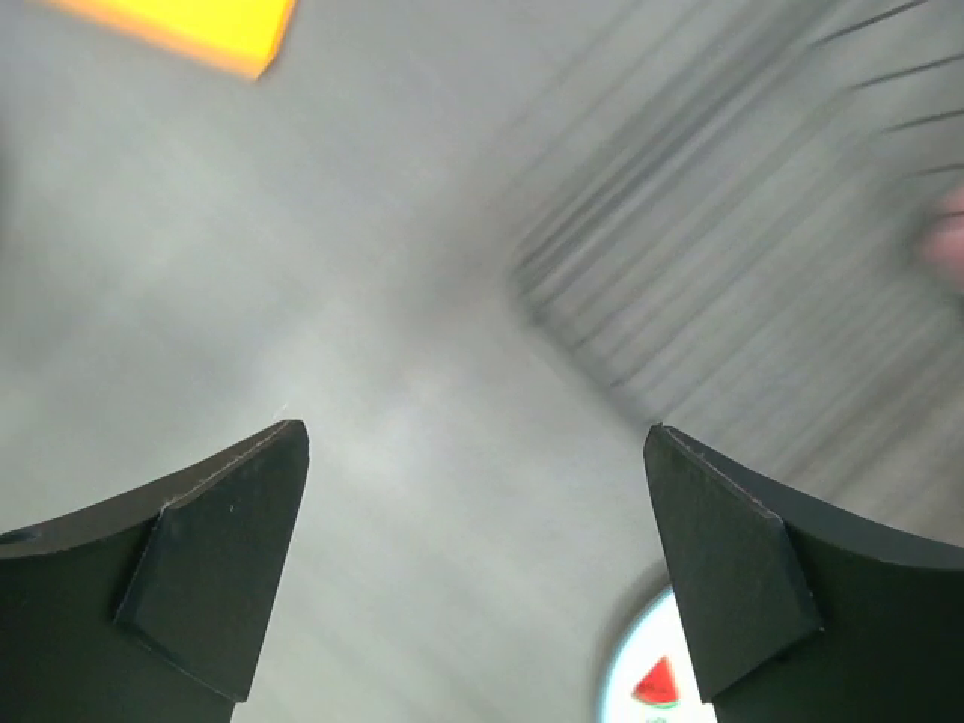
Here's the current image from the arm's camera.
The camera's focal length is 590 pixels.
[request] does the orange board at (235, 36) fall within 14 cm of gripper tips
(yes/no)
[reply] No
